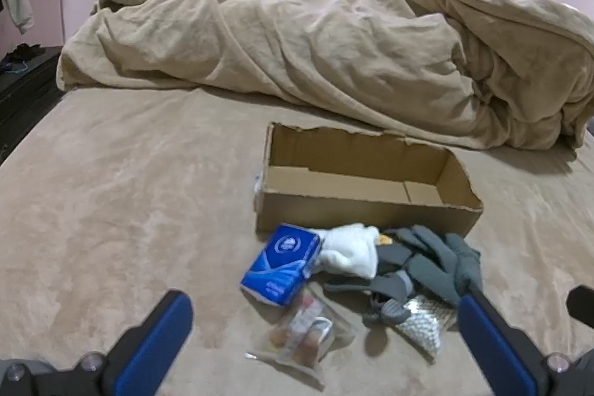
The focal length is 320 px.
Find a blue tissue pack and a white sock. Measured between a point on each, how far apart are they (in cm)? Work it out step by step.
Blue tissue pack: pixel (282, 263), depth ≈ 27.5 cm
White sock: pixel (349, 252), depth ≈ 28.1 cm
Difference in the image plane ≈ 6.0 cm
Depth difference = 28.1 - 27.5 = 0.6 cm
Straight-line distance = √(difference in the image plane² + depth difference²) = √(6.0² + 0.6²) = 6.0 cm
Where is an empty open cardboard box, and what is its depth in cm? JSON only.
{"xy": [367, 181], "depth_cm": 43.4}
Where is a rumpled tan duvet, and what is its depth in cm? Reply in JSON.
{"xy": [336, 46], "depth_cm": 49.6}
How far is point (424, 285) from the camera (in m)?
0.287
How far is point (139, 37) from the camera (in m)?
0.471
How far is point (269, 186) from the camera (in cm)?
38.9
